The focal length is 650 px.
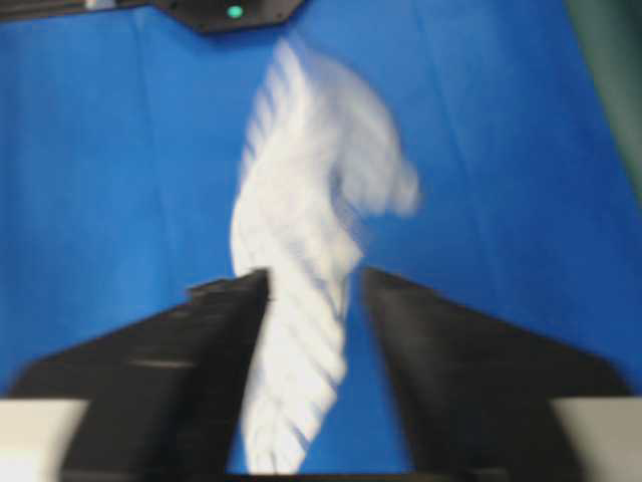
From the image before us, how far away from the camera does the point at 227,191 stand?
584 millimetres

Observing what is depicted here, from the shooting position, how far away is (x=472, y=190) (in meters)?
0.602

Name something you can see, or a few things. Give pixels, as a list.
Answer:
- towel (300, 251)
- green light (232, 13)

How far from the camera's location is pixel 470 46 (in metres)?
0.654

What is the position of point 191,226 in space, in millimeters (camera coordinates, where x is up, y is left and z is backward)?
(21, 110, -571)

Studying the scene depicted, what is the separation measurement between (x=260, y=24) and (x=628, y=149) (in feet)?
1.205

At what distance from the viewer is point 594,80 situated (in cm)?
63.8

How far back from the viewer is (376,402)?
537 millimetres

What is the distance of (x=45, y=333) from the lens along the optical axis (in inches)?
20.90

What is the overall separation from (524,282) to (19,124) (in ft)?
1.570

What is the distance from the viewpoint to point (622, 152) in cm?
61.1

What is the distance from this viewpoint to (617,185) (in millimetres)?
611

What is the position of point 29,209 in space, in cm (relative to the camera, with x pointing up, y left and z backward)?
(3.6, 25.0, -56.7)

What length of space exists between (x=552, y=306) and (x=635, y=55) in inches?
9.86

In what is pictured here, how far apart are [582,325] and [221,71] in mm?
405
